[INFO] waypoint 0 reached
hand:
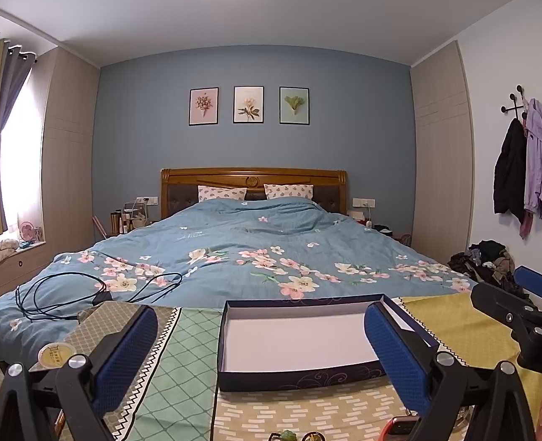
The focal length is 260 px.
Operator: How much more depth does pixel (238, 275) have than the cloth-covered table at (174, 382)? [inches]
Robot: Roughly 18.6 inches.
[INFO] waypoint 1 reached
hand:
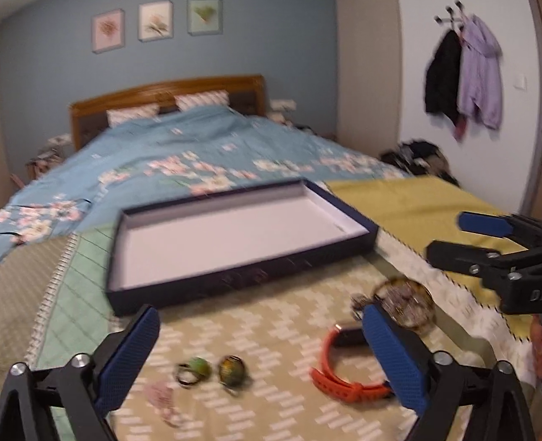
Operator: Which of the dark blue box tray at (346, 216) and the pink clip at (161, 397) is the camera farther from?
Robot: The dark blue box tray is farther.
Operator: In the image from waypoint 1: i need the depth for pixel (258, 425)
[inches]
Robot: I'd say 4.8 inches.
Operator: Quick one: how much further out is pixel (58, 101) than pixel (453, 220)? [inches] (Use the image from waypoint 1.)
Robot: Roughly 48.3 inches farther from the camera.
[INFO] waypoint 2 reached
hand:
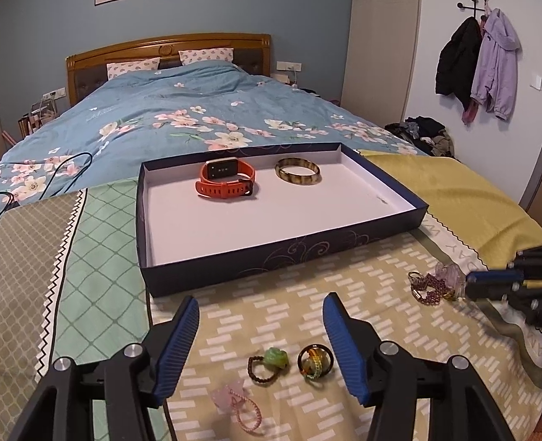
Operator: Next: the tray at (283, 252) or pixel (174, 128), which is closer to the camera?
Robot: That would be the tray at (283, 252).
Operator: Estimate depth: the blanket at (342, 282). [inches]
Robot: 8.0 inches or so.
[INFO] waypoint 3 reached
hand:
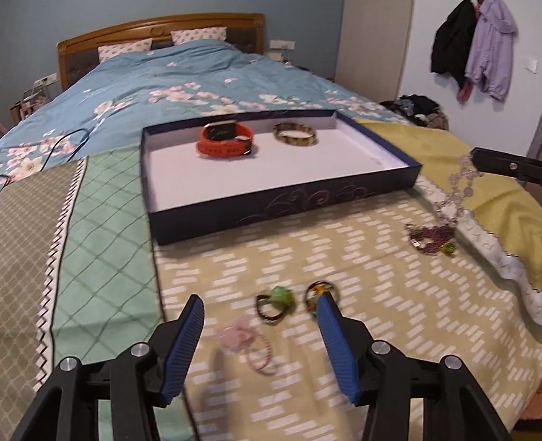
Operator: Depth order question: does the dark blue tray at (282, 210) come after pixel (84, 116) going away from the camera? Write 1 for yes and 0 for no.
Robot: 0
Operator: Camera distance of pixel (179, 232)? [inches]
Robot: I'd estimate 7.1 inches.
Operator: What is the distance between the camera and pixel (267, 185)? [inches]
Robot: I'd say 9.9 inches.
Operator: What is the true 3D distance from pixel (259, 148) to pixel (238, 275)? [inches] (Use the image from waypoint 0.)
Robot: Close to 75.6 inches.
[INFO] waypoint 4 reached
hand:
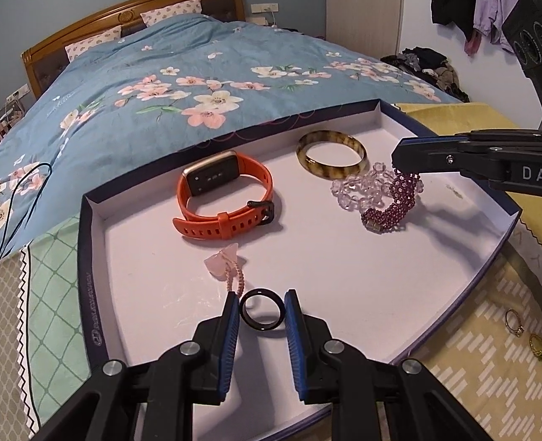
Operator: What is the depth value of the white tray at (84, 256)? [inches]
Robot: I'd estimate 4.9 inches.
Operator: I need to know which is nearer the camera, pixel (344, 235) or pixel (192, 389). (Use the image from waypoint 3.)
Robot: Pixel (192, 389) is the nearer one.
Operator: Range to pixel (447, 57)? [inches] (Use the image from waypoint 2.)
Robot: That's 45.3 inches.
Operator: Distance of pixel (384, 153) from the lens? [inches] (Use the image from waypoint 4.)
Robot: 8.8 inches or so.
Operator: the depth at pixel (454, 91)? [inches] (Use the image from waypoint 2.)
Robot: About 46.0 inches from the camera.
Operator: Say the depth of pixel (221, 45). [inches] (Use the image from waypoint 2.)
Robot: The camera is 70.6 inches from pixel (221, 45).
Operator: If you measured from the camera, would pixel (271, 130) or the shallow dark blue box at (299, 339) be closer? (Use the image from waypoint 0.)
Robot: It looks like the shallow dark blue box at (299, 339) is nearer.
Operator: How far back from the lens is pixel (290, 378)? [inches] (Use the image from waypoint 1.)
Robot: Approximately 6.1 inches.
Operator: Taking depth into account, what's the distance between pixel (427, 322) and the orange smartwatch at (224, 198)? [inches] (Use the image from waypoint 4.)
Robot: It's about 6.3 inches.
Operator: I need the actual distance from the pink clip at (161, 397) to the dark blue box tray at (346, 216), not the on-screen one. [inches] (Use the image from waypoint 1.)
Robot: The distance is about 12.3 inches.
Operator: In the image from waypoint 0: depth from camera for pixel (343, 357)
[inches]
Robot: It's about 12.3 inches away.
